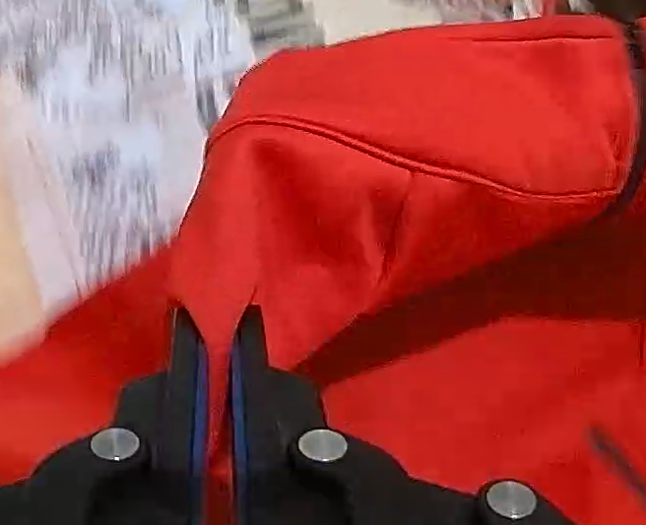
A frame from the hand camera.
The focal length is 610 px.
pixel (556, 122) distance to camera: 17.1 centimetres.
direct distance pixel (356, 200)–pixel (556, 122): 7.5 centimetres.
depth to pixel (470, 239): 16.2 centimetres.
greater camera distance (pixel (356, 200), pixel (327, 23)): Pixel (327, 23).
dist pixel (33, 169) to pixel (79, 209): 3.4 centimetres.
